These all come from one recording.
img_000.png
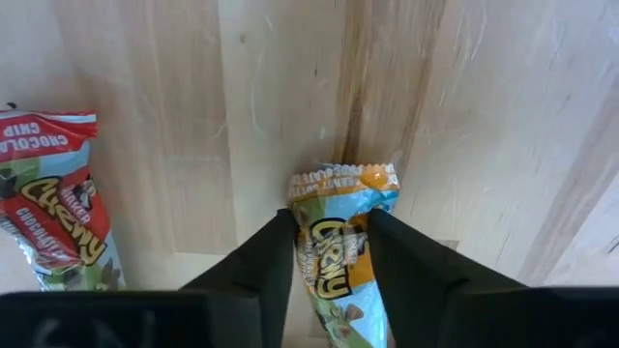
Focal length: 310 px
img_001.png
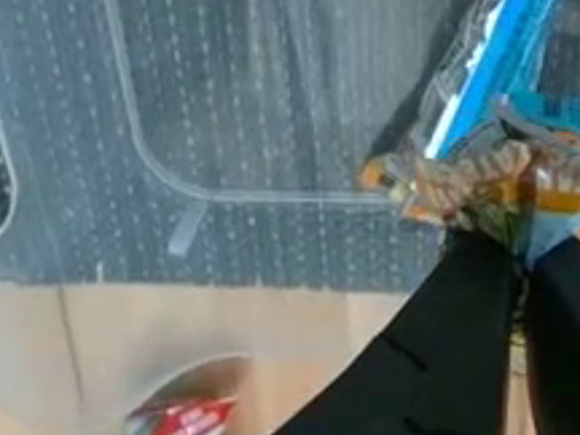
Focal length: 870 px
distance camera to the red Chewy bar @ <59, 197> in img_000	93 millimetres
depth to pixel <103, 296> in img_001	299 millimetres
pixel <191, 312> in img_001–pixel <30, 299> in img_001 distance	52 millimetres
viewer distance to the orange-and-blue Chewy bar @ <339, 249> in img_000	99 millimetres
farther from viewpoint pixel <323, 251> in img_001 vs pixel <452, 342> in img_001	pixel <323, 251> in img_001
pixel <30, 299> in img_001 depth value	305 millimetres
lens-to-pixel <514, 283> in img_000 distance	62 millimetres
